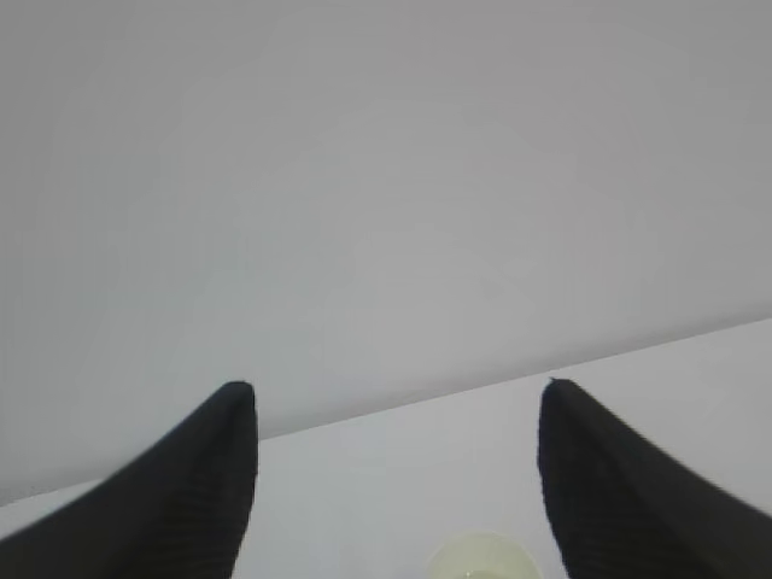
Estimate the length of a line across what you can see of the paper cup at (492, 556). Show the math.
True span ~ 5.5 cm
Edges: (436, 556), (528, 556)
Span in pixels = 528 - 436 = 92 px
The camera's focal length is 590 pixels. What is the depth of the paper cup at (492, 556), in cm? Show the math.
Distance from the camera = focal length * true span / span in pixels = 590 * 5.5 / 92 = 35.3 cm
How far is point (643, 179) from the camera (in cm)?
55.5
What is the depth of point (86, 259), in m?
0.481
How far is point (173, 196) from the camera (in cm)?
47.2
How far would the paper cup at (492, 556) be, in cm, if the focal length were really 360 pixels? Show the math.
Distance from the camera = focal length * true span / span in pixels = 360 * 5.5 / 92 = 21.5 cm
